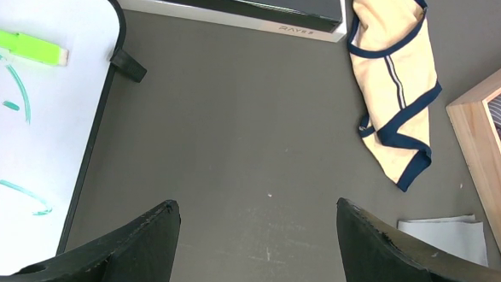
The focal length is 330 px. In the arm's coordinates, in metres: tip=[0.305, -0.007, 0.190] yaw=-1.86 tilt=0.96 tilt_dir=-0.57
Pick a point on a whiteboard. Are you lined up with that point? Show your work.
Whiteboard: at (32, 140)
Where the gripper would land if it went straight down: (188, 191)
Gap right in the picture ≈ -0.116 m
Gap up in the picture ≈ 0.039 m
Picture right, in the arm's axes = (cos(yaw), sin(yaw)) = (cos(-1.86), sin(-1.86)) = (-0.285, -0.958)
Picture up, in the arm's axes = (-sin(yaw), cos(yaw)) = (0.958, -0.285)
Move = gap right * picture right + gap up * picture up = -0.116 * (-0.285, -0.958) + 0.039 * (0.958, -0.285) = (0.070, 0.100) m
New position = tip + move = (0.305, -0.007) + (0.070, 0.100) = (0.375, 0.093) m
Length of the move = sqrt(0.070^2 + 0.100^2) = 0.122 m
Lined up (within 0.02 m)? 0.122 >= 0.02, so no
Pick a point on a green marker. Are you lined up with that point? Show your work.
Green marker: at (21, 44)
Where the gripper would land if it went straight down: (188, 191)
Gap right in the picture ≈ -0.117 m
Gap up in the picture ≈ 0.095 m
Picture right, in the arm's axes = (cos(yaw), sin(yaw)) = (cos(-1.86), sin(-1.86)) = (-0.285, -0.958)
Picture up, in the arm's axes = (-sin(yaw), cos(yaw)) = (0.958, -0.285)
Move = gap right * picture right + gap up * picture up = -0.117 * (-0.285, -0.958) + 0.095 * (0.958, -0.285) = (0.124, 0.085) m
New position = tip + move = (0.305, -0.007) + (0.124, 0.085) = (0.429, 0.078) m
Length of the move = sqrt(0.124^2 + 0.085^2) = 0.150 m
Lined up (within 0.02 m)? 0.150 >= 0.02, so no
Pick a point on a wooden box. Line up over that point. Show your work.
Wooden box: at (495, 180)
Where the gripper would land if it went straight down: (188, 191)
Gap right in the picture ≈ 0.379 m
Gap up in the picture ≈ 0.009 m
Picture right, in the arm's axes = (cos(yaw), sin(yaw)) = (cos(-1.86), sin(-1.86)) = (-0.285, -0.958)
Picture up, in the arm's axes = (-sin(yaw), cos(yaw)) = (0.958, -0.285)
Move = gap right * picture right + gap up * picture up = 0.379 * (-0.285, -0.958) + 0.009 * (0.958, -0.285) = (-0.099, -0.366) m
New position = tip + move = (0.305, -0.007) + (-0.099, -0.366) = (0.206, -0.373) m
Length of the move = sqrt((-0.099)^2 + (-0.366)^2) = 0.379 m
Lined up to begin with (within 0.02 m)? 0.379 >= 0.02, so no
